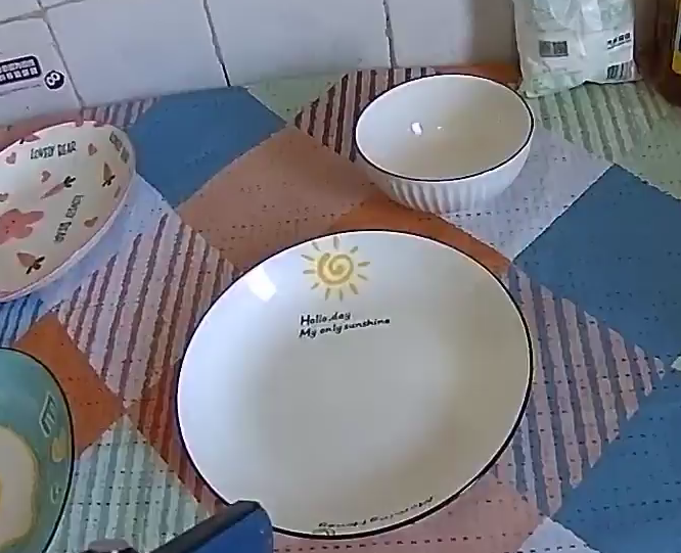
### What's the straight distance from the point at (x=242, y=109) over to the point at (x=560, y=97)? Measure in inches. Digits only.
10.6

### What's the straight distance from the point at (x=42, y=168) over to the point at (x=144, y=527)? Measure in inches. Digits only.
14.6

### What's the straight distance from the point at (x=351, y=48) over to the point at (x=215, y=295)? Measure in inches. Digits only.
10.2

### Which one is closer up, the point at (x=143, y=448) or the point at (x=42, y=168)?
point at (x=143, y=448)

### Of the point at (x=242, y=109) and the point at (x=215, y=295), which one is farther from the camera?
point at (x=242, y=109)

### What's the distance to the point at (x=144, y=527) from the camera position? Measure in inches. Digits only.
16.3

### From this vantage point, how far off is the point at (x=560, y=97)? Measure in inches. Digits only.
23.4

### How far back from the lens is the point at (x=351, y=48)? Measure in inches. Digits only.
25.4

